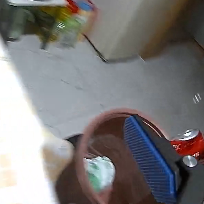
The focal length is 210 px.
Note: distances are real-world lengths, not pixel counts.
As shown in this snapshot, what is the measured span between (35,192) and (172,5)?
1730 millimetres

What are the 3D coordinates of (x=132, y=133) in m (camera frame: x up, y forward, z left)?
(-0.018, 0.115, -0.017)

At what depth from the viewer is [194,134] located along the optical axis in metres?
0.346

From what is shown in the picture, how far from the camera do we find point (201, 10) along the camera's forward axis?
233.0 centimetres

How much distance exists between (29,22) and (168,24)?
1.182m

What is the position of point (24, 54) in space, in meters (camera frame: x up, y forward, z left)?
(0.332, 1.393, 0.540)

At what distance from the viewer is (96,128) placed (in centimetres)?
45.1

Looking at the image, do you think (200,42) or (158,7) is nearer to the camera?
(158,7)

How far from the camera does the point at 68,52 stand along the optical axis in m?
1.609

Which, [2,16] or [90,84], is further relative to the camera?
[90,84]

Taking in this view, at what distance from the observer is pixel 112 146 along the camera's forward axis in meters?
0.575

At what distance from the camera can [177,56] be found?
2440 millimetres

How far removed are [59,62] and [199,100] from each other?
60.61 inches

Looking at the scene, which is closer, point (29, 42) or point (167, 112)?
point (29, 42)

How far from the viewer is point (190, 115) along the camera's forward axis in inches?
74.14

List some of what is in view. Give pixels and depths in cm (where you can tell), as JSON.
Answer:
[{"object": "brown bin", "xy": [116, 203]}, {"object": "green-and-white bag", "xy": [98, 172], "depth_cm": 56.4}]

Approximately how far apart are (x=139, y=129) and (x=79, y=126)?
3.888ft

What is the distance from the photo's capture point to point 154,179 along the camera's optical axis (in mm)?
92
